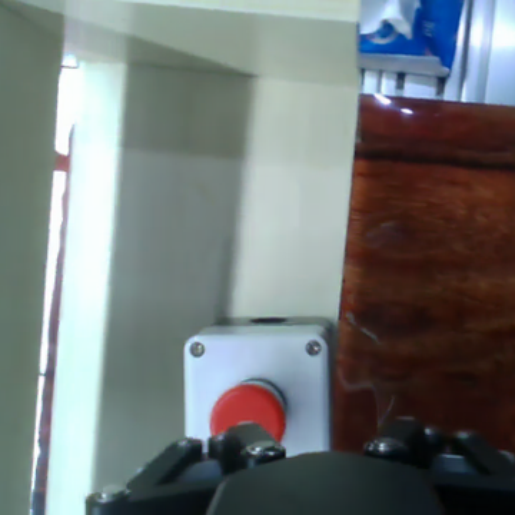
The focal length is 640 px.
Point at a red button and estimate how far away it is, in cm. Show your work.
Pixel: (248, 402)
Endpoints: (213, 406), (284, 414)
Span in pixels = √((284 − 213)² + (414 − 406)²) = 71 px
Real span ≈ 3.2 cm
Distance = focal length × real span / span in pixels = 640 × 3.2 / 71 = 28.8 cm
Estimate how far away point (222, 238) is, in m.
0.381
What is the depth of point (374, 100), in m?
0.633
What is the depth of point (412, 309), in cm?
63.8
